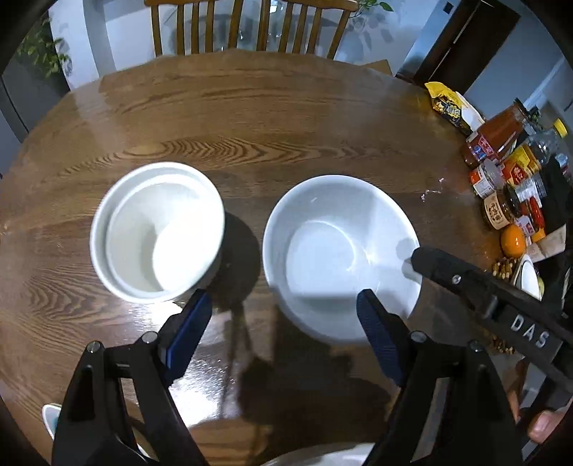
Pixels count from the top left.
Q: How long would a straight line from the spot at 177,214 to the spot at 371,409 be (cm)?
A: approx. 23.1 centimetres
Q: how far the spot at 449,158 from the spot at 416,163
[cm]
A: approx. 11.6 centimetres
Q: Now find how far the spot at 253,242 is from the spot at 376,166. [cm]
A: approx. 17.0 centimetres
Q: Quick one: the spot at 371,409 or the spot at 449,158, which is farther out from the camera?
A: the spot at 449,158
